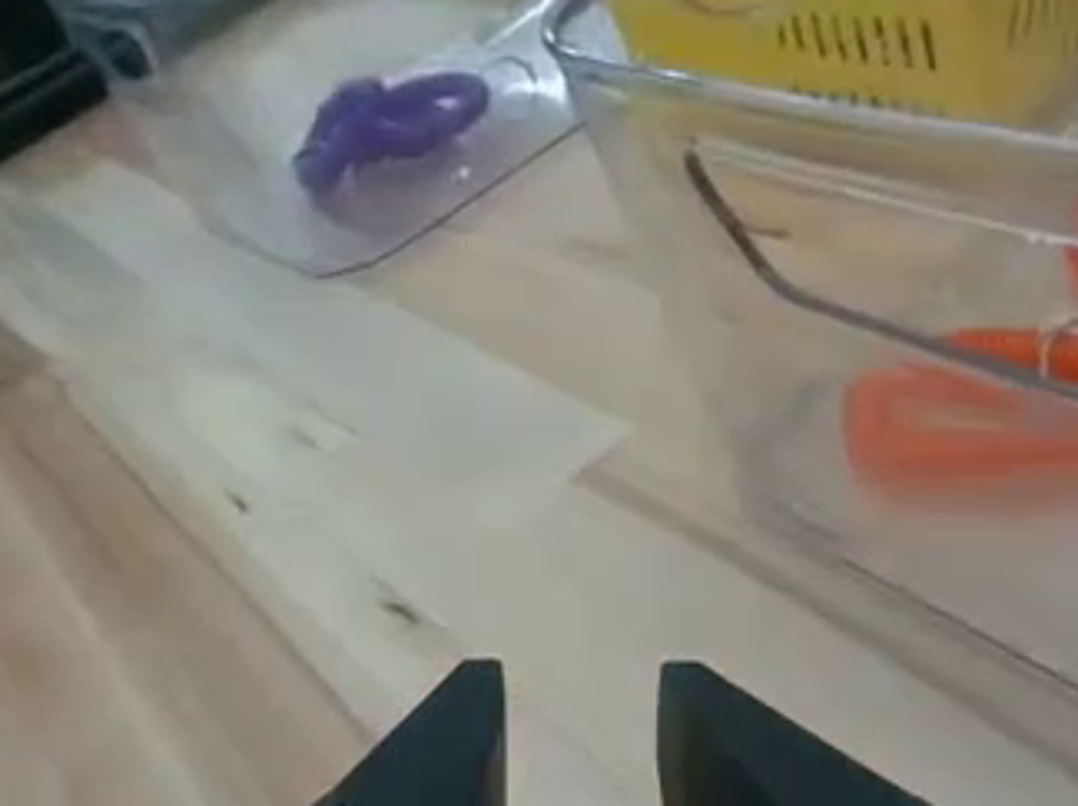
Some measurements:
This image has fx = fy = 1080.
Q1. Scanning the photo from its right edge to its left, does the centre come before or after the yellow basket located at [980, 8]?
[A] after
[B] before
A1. [A]

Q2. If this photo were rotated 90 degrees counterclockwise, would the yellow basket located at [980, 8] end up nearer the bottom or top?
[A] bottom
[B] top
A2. [B]

